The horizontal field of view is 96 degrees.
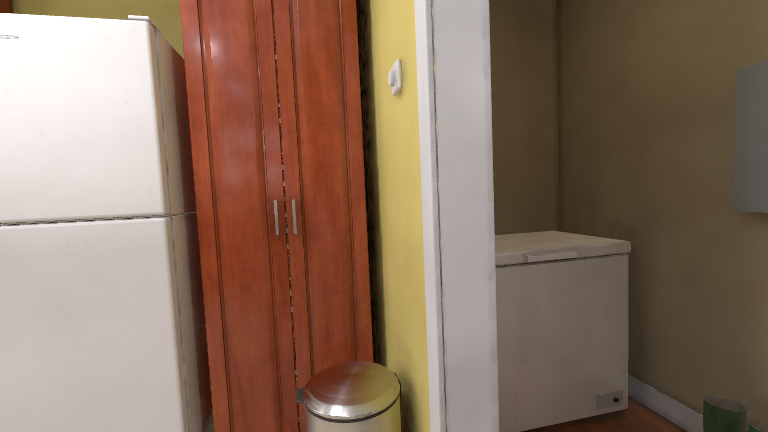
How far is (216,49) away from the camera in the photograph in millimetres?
1227

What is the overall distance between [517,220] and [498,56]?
1022mm

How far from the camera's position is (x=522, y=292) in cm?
149.6

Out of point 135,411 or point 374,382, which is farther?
point 135,411

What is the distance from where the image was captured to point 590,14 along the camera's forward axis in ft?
6.360

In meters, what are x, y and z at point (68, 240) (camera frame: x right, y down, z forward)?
(-0.973, 0.076, 1.067)

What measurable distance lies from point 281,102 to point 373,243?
71.6cm

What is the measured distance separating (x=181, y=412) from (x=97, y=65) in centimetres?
114.6

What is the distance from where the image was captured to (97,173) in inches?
42.29

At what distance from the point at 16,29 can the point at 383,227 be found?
1274 millimetres

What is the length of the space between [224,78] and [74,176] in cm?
55.9

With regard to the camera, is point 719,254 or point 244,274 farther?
point 719,254

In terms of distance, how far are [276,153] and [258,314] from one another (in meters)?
0.610

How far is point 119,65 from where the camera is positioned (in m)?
1.071

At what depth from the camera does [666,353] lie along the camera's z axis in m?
1.629

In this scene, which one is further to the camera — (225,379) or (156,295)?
(225,379)

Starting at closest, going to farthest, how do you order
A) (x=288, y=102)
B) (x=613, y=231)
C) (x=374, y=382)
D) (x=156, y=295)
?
(x=374, y=382) → (x=156, y=295) → (x=288, y=102) → (x=613, y=231)

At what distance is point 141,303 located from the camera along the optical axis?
112.1 centimetres

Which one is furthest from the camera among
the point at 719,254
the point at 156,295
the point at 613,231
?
the point at 613,231

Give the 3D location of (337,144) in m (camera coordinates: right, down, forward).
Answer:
(-0.180, -0.276, 1.337)

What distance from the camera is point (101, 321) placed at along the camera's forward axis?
1.099 metres

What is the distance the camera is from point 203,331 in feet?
4.721

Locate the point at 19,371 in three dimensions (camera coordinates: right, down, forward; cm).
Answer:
(-111.4, 47.5, 105.8)
